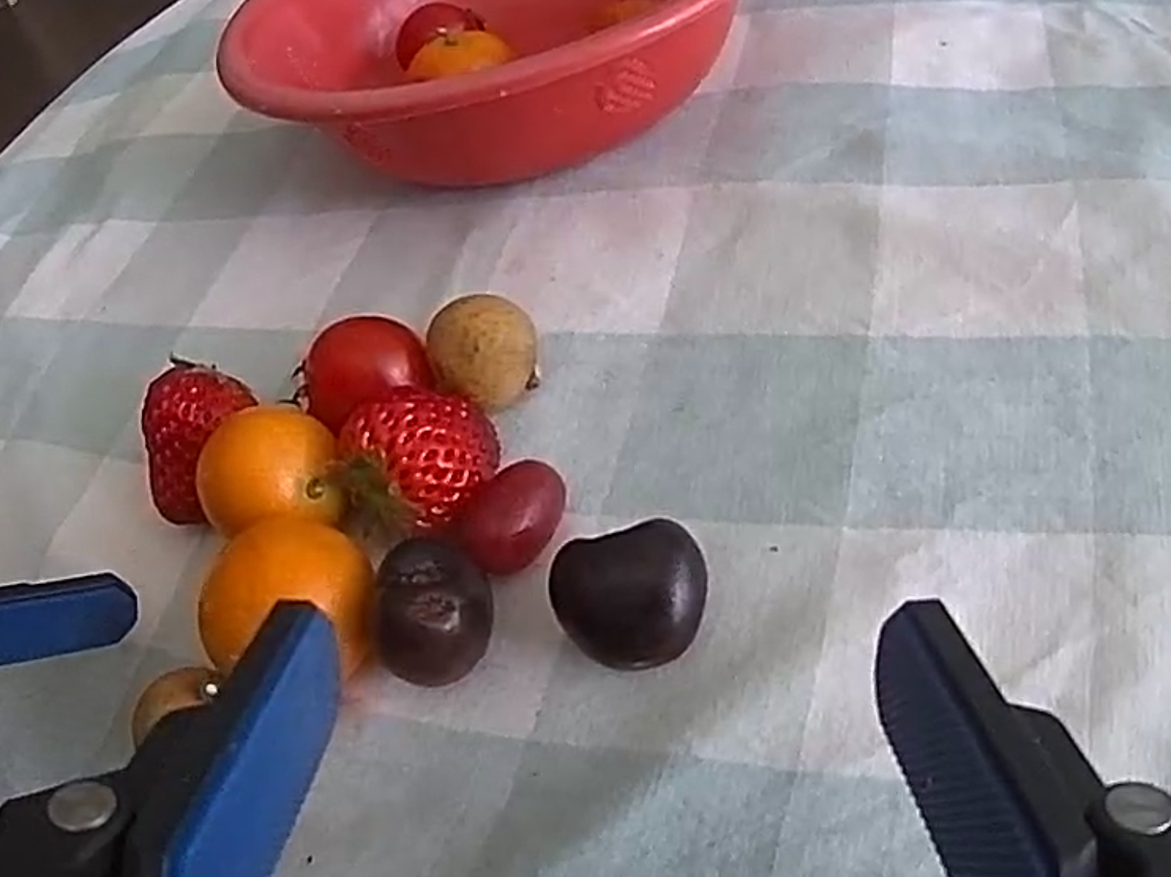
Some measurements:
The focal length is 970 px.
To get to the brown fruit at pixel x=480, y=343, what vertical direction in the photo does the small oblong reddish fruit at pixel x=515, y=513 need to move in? up
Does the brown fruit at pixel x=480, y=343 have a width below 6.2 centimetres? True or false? true
